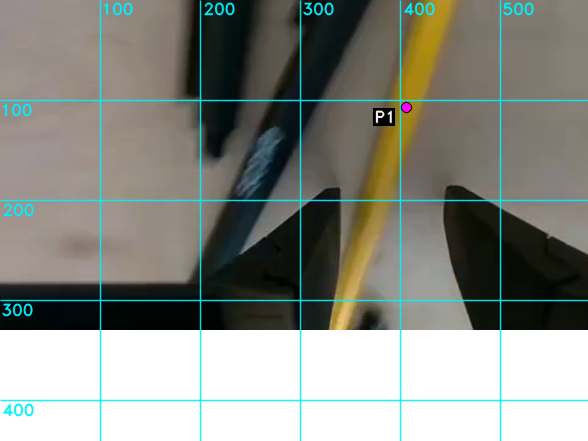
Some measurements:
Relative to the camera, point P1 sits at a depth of 10 centimeters.
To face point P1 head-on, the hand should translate 0 centimeters right and 3 centimeters up.
